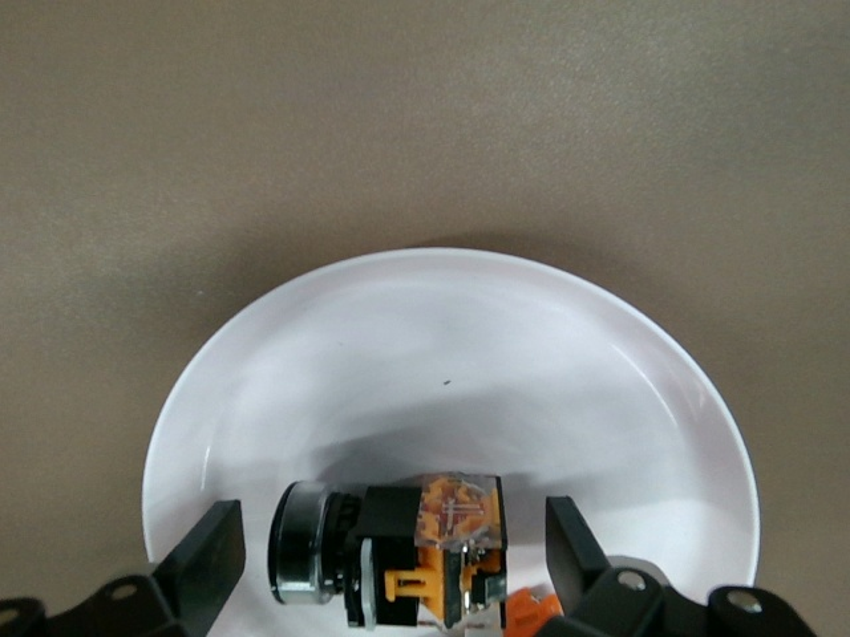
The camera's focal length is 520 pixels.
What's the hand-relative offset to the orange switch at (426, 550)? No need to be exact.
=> 0.01 m right, 0.00 m down and 0.02 m back
